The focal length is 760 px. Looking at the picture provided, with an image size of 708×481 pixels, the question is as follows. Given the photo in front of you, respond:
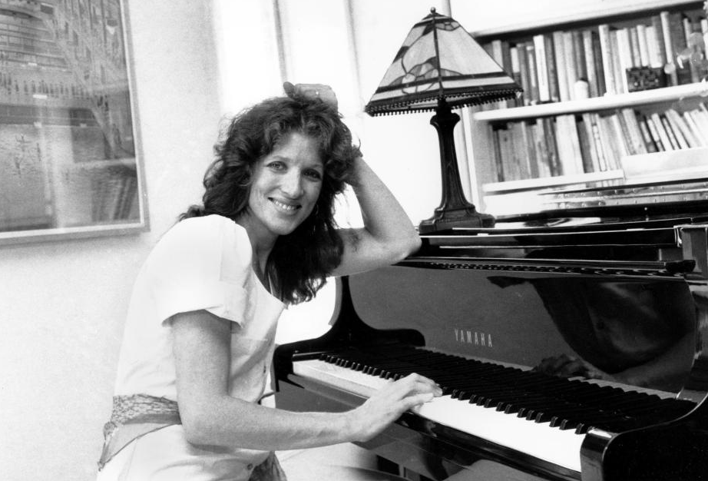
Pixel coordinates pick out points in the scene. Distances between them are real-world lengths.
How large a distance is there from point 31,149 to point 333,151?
1160 mm

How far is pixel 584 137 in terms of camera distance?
3299 millimetres

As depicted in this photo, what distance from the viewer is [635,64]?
3.16m

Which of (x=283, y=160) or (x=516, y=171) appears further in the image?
(x=516, y=171)

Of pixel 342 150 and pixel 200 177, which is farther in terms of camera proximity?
pixel 200 177

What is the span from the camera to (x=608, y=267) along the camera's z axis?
123 centimetres

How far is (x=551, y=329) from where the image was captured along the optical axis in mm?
1377

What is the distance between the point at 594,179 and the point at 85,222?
2.07 meters

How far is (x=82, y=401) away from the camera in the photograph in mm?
2351

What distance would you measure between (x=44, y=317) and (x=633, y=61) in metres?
2.48

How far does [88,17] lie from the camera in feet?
7.82

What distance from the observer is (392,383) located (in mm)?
1311

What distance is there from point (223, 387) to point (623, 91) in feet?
8.47

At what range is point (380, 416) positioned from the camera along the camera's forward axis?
124 cm

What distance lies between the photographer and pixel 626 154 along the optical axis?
3.22 meters

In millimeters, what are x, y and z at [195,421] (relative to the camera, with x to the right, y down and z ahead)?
(-236, 269, 1126)

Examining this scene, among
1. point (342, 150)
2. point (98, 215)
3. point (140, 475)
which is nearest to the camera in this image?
point (140, 475)

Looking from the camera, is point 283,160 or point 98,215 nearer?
point 283,160

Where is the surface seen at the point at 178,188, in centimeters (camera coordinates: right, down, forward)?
(-64, -19, 274)

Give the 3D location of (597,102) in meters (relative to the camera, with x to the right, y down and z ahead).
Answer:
(1.02, -0.58, 3.16)

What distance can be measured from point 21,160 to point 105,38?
536 mm

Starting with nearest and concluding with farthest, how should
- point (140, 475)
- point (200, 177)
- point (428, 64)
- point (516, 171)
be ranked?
point (140, 475), point (428, 64), point (200, 177), point (516, 171)

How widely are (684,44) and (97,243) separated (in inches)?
94.6
